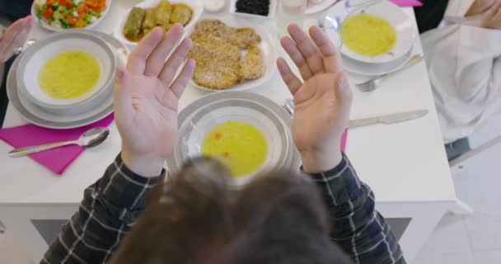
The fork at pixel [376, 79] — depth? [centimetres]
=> I'd estimate 150cm.
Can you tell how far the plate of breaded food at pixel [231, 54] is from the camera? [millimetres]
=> Depth: 1509mm.
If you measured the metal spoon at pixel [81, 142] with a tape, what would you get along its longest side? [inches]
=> I'd say 8in.
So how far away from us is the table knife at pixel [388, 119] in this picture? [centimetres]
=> It's roughly 145cm from the lens.
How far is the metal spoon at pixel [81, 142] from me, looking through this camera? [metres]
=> Looks like 1.41m.
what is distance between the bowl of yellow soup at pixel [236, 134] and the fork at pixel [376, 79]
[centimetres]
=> Roughly 35cm.
